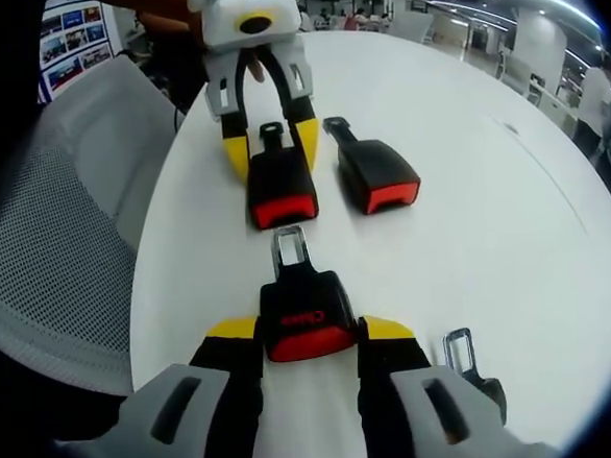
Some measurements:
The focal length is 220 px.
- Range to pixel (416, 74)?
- 39 cm
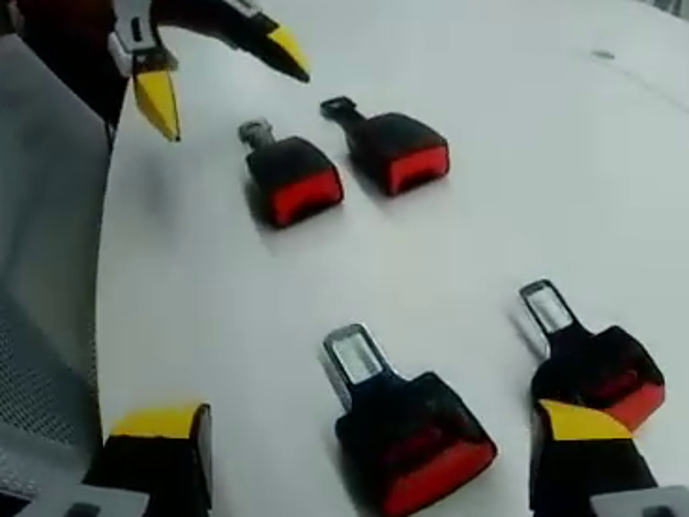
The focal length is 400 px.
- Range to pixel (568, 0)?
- 61 cm
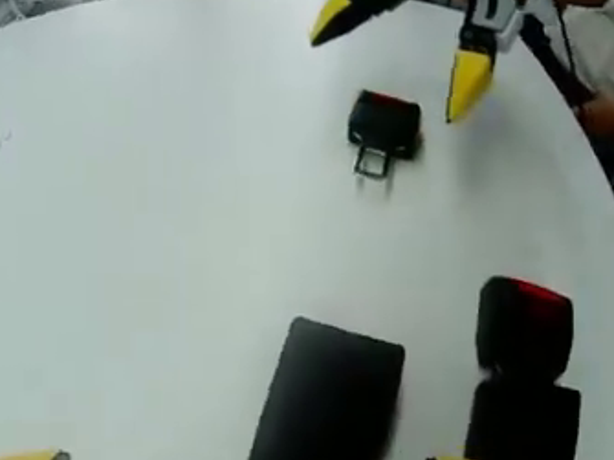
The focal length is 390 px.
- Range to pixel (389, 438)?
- 16 cm
